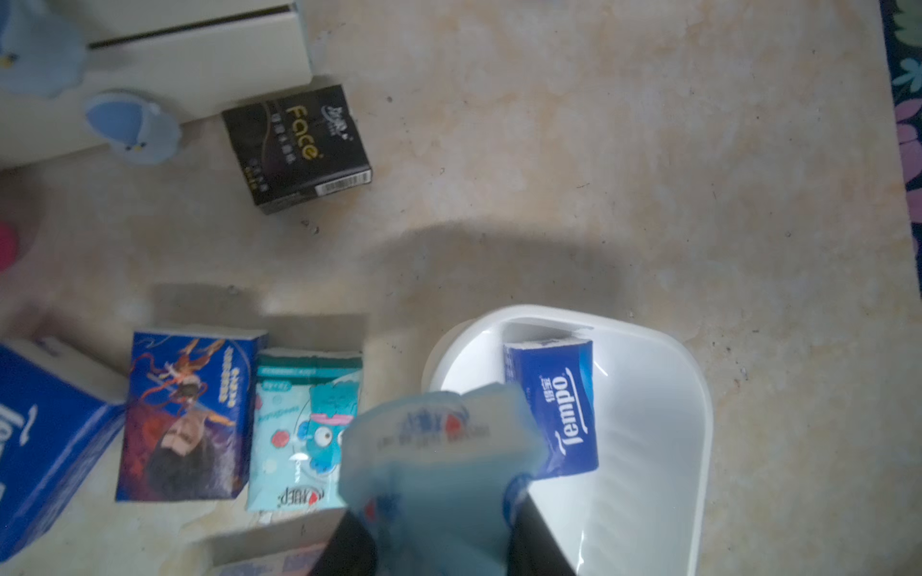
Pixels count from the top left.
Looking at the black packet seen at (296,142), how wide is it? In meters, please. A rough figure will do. 0.06 m or so.
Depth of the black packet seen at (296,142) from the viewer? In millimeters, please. Approximately 166 mm.
